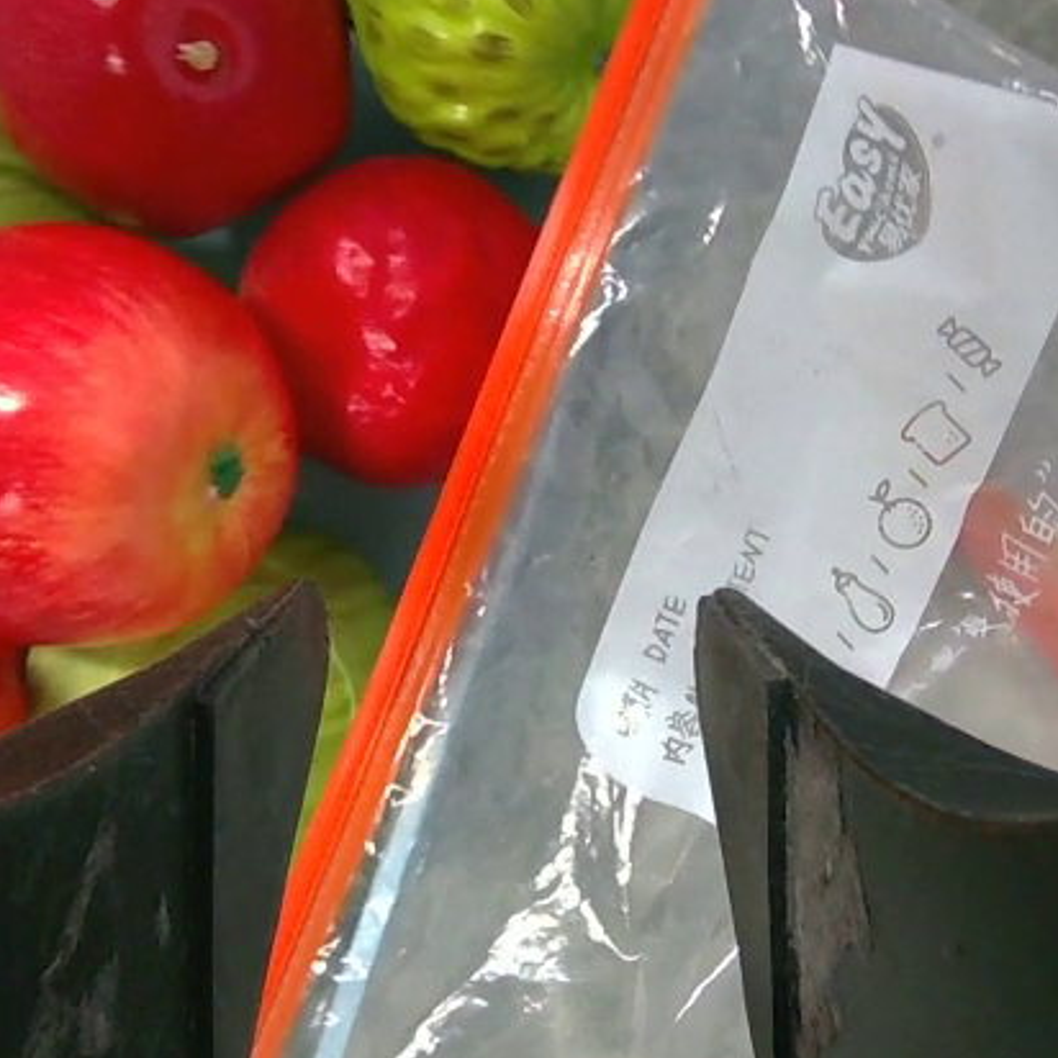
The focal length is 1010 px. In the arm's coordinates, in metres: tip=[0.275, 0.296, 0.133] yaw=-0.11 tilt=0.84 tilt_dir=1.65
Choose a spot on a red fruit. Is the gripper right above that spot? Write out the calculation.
Red fruit: at (160, 19)
Where the gripper would land: (573, 565)
Gap right in the picture ≈ -0.076 m
Gap up in the picture ≈ 0.100 m
Picture right, in the arm's axes = (cos(yaw), sin(yaw)) = (cos(-0.11), sin(-0.11)) = (0.994, -0.110)
Picture up, in the arm's axes = (-sin(yaw), cos(yaw)) = (0.110, 0.994)
Move = gap right × picture right + gap up × picture up = -0.076 × (0.994, -0.110) + 0.100 × (0.110, 0.994) = (-0.065, 0.108) m
New position = tip + move = (0.275, 0.296) + (-0.065, 0.108) = (0.210, 0.404) m
Distance to move = √((-0.065)² + 0.108²) = 0.126 m
Lined up (within 0.02 m)? 0.126 ≥ 0.02, so no
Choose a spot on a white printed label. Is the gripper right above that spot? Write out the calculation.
White printed label: at (869, 281)
Where the gripper would land: (573, 565)
Gap right in the picture ≈ 0.051 m
Gap up in the picture ≈ 0.050 m
Picture right, in the arm's axes = (cos(yaw), sin(yaw)) = (cos(-0.11), sin(-0.11)) = (0.994, -0.110)
Picture up, in the arm's axes = (-sin(yaw), cos(yaw)) = (0.110, 0.994)
Move = gap right × picture right + gap up × picture up = 0.051 × (0.994, -0.110) + 0.050 × (0.110, 0.994) = (0.056, 0.044) m
New position = tip + move = (0.275, 0.296) + (0.056, 0.044) = (0.331, 0.340) m
Distance to move = √(0.056² + 0.044²) = 0.071 m
Lined up (within 0.02 m)? 0.071 ≥ 0.02, so no
